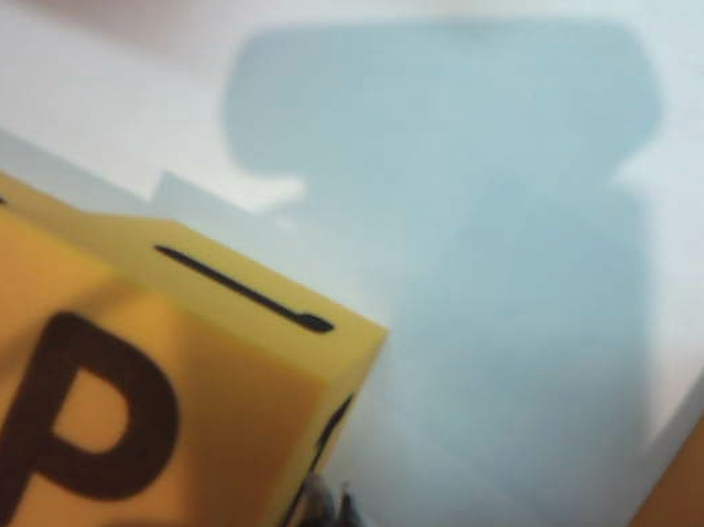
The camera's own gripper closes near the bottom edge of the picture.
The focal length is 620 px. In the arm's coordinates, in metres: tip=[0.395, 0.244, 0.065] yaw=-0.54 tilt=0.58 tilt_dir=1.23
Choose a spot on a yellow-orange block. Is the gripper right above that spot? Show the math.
Yellow-orange block: at (113, 423)
Spot straight below the gripper: (368, 457)
Offset right in the picture ≈ -0.022 m
Offset up in the picture ≈ 0.018 m
Picture right, in the arm's axes = (cos(yaw), sin(yaw)) = (cos(-0.54), sin(-0.54)) = (0.858, -0.514)
Picture up, in the arm's axes = (-sin(yaw), cos(yaw)) = (0.514, 0.858)
Move = offset right × picture right + offset up × picture up = -0.022 × (0.858, -0.514) + 0.018 × (0.514, 0.858) = (-0.010, 0.027) m
New position = tip + move = (0.395, 0.244) + (-0.010, 0.027) = (0.385, 0.271) m
Length of the move = √((-0.010)² + 0.027²) = 0.029 m
Lined up (within 0.02 m)? 0.029 ≥ 0.02, so no
